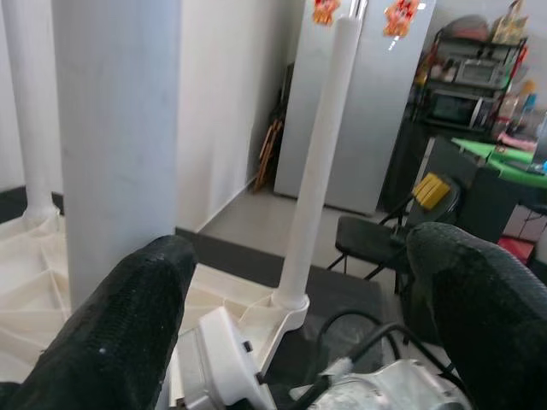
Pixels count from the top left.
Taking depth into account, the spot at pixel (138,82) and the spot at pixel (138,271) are 44 mm apart.
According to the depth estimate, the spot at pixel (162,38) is 84 mm from the camera.
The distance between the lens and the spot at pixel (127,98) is 82 mm.
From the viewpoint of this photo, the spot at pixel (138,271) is 74 mm away.
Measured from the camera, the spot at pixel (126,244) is 91 mm away.
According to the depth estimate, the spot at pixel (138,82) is 82 mm from the camera.
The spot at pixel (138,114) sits 84 mm from the camera.
